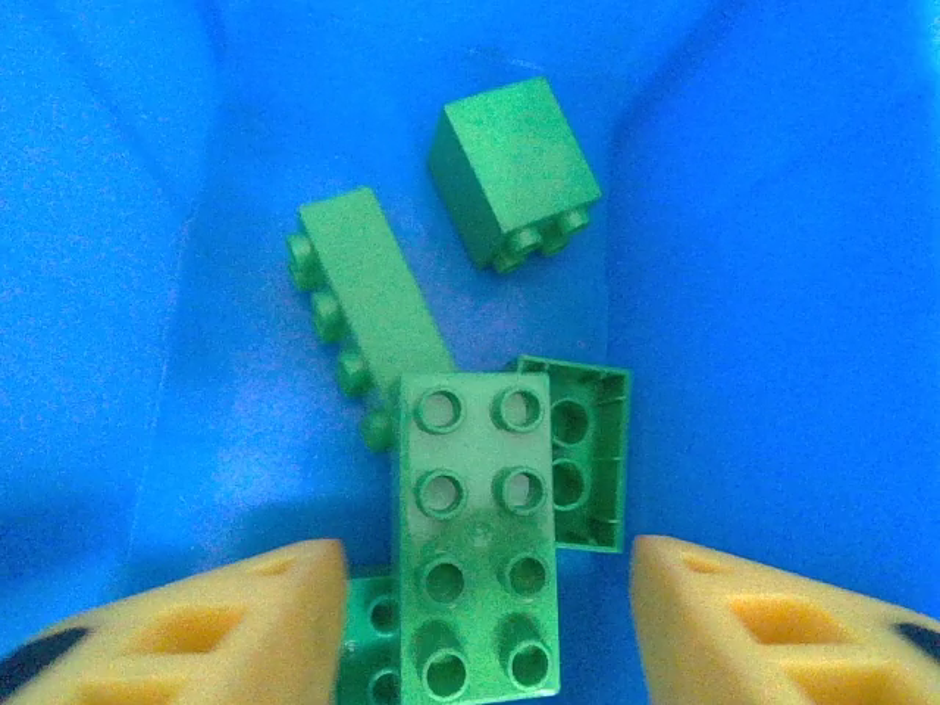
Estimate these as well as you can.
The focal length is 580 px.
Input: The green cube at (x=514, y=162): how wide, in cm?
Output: ~4.2 centimeters
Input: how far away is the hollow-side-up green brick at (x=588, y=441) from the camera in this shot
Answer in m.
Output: ~0.154 meters
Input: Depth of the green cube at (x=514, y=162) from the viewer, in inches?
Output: ~5.9 inches
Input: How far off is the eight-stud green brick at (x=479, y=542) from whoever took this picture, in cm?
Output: ~11.7 centimeters
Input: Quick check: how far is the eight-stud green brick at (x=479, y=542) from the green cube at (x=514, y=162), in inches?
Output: ~3.8 inches
